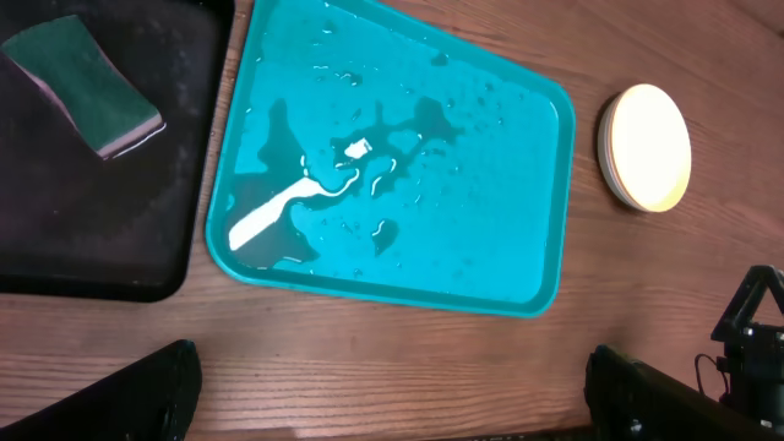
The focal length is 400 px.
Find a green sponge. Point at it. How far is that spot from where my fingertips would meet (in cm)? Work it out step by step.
Where the fingertips would meet: pixel (389, 362), depth ≈ 9.5 cm
Green sponge: pixel (85, 83), depth ≈ 29.1 cm
Forward = object depth - fingertip depth = 29.1 - 9.5 = 19.6 cm
Right of the fingertips ≈ -22.7 cm
Down from the fingertips ≈ -13.5 cm
Straight-line distance = √(forward² + right² + down²) = √(19.6² + (-22.7)² + (-13.5)²) = 32.9 cm
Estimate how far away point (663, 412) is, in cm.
7.1
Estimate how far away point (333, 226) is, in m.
0.397
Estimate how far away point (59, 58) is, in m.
0.286
